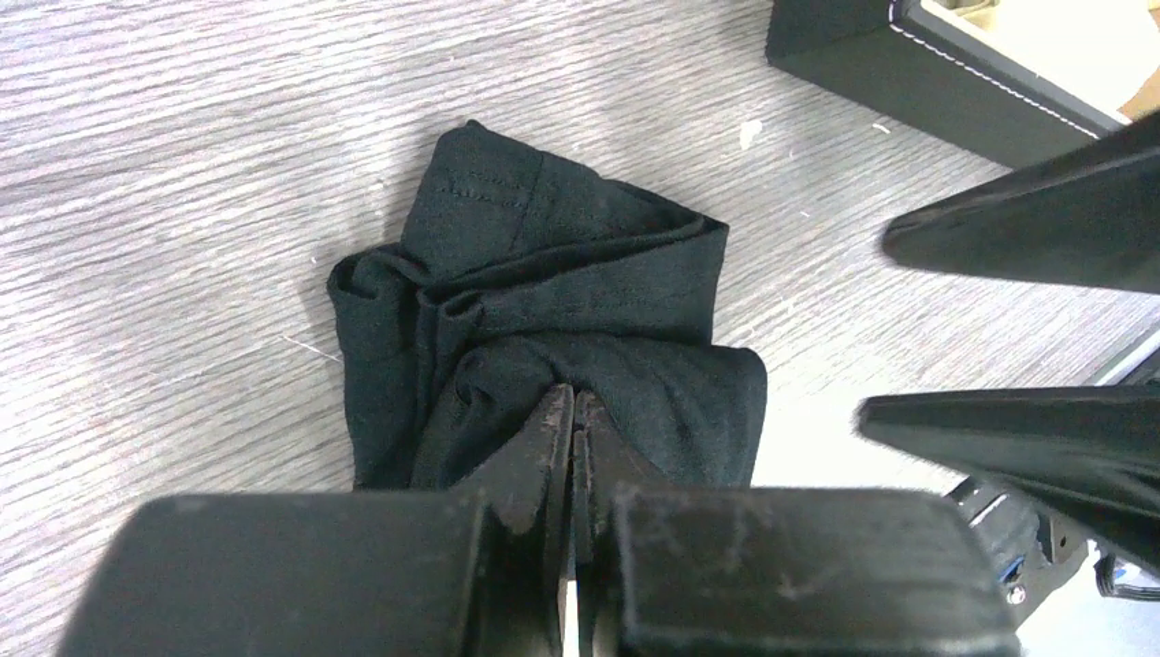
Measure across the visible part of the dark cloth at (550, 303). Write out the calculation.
True span ~ 10.1 cm
Endpoints: (334, 306), (713, 302)
Span in pixels = sqrt((713 - 334)**2 + (306 - 302)**2) = 379 px
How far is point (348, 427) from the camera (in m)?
0.140
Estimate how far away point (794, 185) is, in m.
0.202
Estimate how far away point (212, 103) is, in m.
0.123
